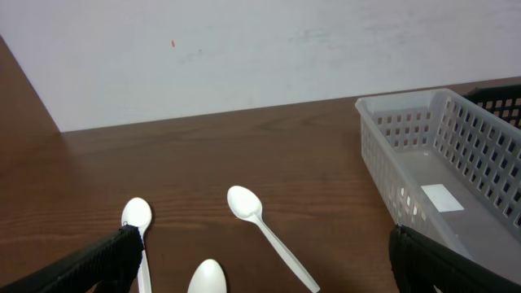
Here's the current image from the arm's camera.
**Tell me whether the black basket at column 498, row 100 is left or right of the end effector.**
right

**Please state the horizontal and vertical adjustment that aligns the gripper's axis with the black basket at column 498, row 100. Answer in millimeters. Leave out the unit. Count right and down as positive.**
(319, 27)

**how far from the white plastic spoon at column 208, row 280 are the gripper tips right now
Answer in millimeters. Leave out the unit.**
192

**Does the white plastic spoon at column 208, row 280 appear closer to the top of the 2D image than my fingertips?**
no

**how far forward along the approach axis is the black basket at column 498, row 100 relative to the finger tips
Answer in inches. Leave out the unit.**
10.8

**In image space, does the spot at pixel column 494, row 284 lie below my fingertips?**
yes

